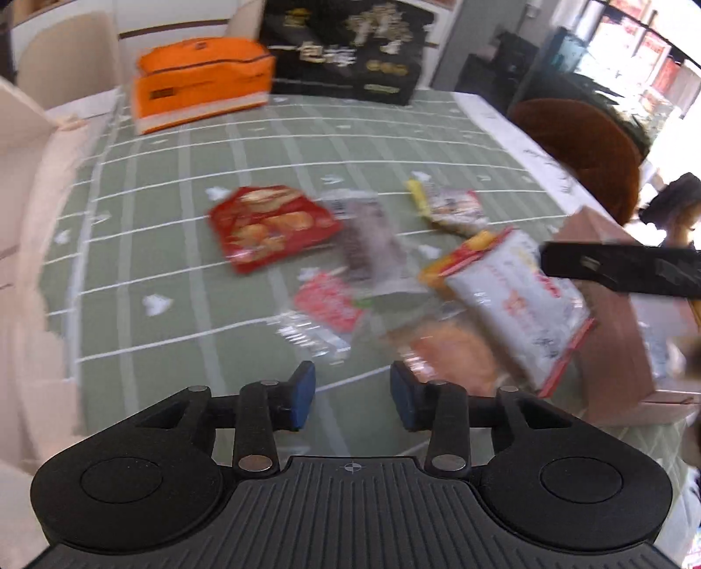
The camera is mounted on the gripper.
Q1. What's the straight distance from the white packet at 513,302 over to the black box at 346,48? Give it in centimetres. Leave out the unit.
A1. 38

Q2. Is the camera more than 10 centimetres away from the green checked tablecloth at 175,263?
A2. yes

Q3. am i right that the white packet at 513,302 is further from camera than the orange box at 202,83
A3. no

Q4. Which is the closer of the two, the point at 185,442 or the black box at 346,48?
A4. point at 185,442

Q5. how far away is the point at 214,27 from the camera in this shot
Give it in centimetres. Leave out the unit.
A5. 72

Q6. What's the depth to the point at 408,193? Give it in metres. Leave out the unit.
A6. 0.30

